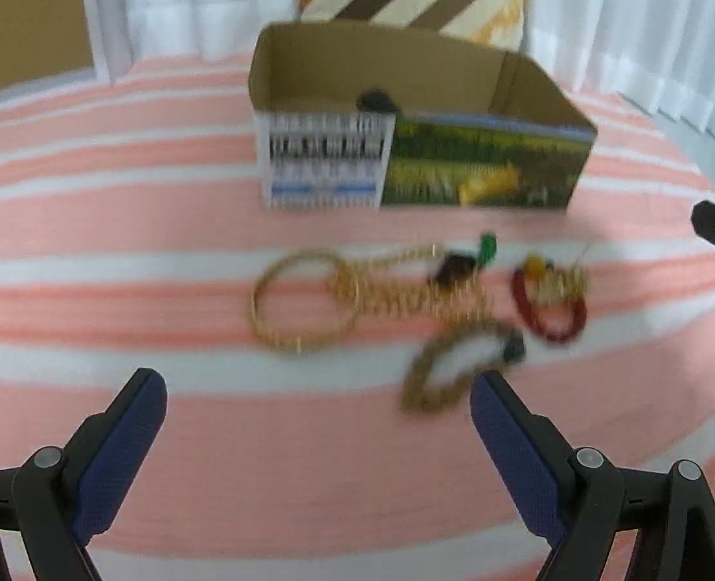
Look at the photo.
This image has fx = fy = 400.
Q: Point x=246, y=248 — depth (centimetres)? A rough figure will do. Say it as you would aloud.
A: twenty-six centimetres
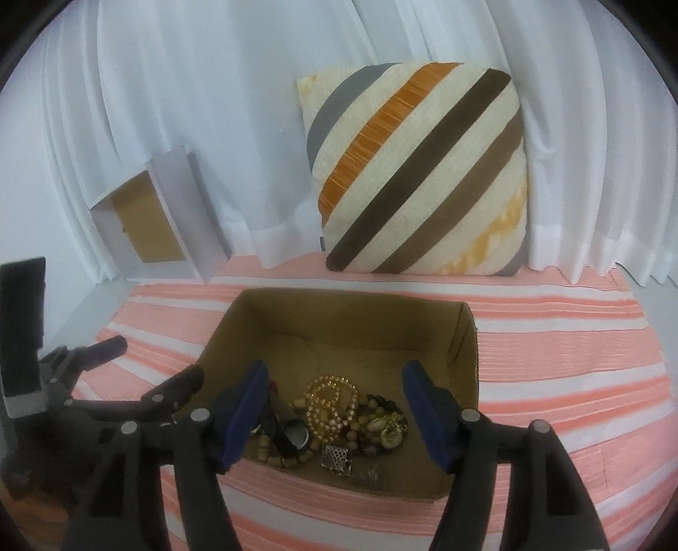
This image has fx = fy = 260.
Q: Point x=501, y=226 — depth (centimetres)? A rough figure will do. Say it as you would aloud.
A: thirty-four centimetres
